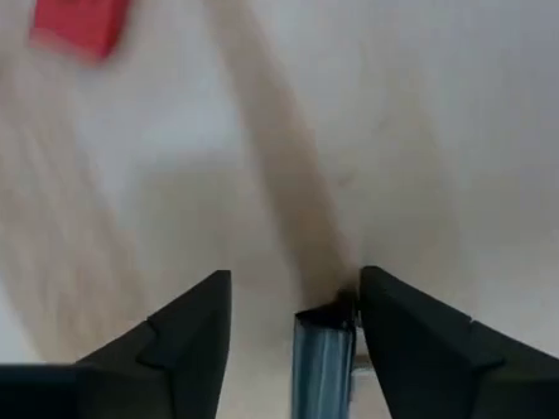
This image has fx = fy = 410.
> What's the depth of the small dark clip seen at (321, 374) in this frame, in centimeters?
Close to 10.0 cm.
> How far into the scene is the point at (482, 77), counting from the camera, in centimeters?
Around 8.6 cm.
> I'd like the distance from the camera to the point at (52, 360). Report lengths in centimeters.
I'd say 12.5 cm.
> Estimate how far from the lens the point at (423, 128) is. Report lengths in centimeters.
8.9 cm.
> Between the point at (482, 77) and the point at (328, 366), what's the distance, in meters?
It's about 0.073 m.
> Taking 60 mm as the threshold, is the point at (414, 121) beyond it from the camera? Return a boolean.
True
